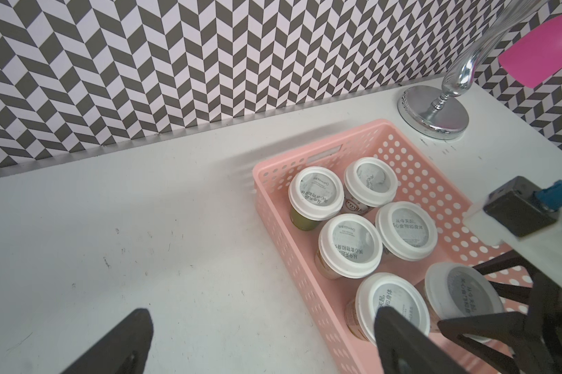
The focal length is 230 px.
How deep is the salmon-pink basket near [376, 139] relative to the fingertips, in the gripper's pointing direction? Looks like 33.6cm.
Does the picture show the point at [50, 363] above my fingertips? No.
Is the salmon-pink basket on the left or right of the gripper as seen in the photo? Right.
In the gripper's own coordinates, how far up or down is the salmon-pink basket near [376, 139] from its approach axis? The gripper should go 3.9cm down.
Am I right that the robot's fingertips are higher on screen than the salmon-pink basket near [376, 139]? No.
